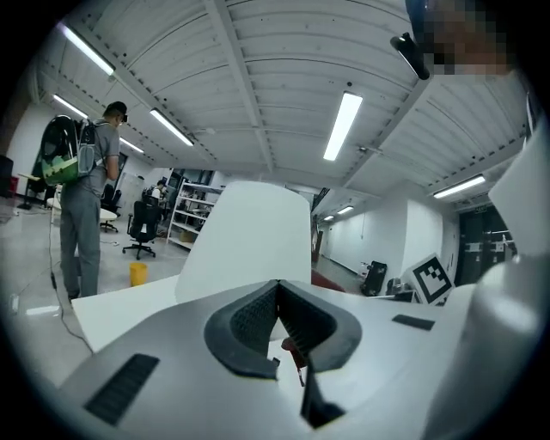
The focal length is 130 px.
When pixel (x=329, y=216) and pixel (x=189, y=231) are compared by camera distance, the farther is pixel (x=329, y=216).
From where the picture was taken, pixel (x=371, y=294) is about 2.3 m away.
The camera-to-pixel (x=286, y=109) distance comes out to 1.6 m.
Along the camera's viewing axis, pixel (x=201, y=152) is 3.1 m out.
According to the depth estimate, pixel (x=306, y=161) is 2.9 m from the camera.
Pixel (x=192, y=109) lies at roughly 1.8 m from the camera.
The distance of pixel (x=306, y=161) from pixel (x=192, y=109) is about 2.7 m.
